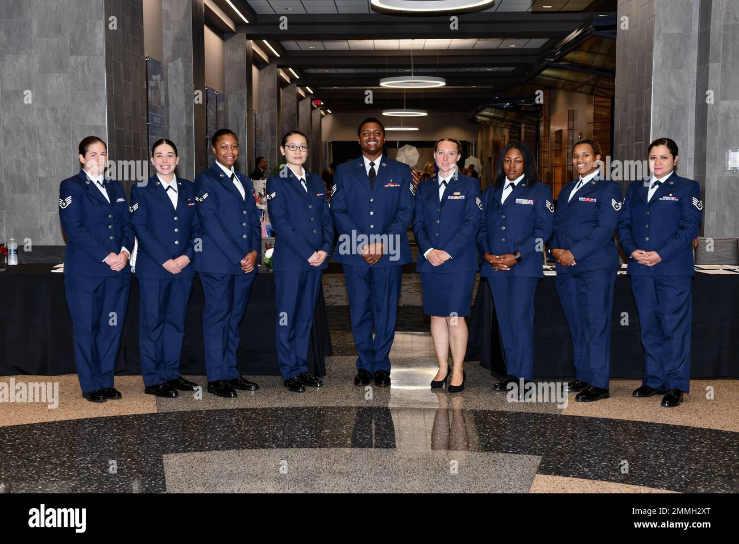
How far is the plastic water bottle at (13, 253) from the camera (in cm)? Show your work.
Opposite edges: (12, 238), (12, 265)
Real size ≈ 21.8 cm
Apparent size = 265 - 238 = 27 px
Focal length ≈ 740 px
Distance from the camera = focal length × real size / apparent size = 740 × 21.8 / 27 = 597.5 cm
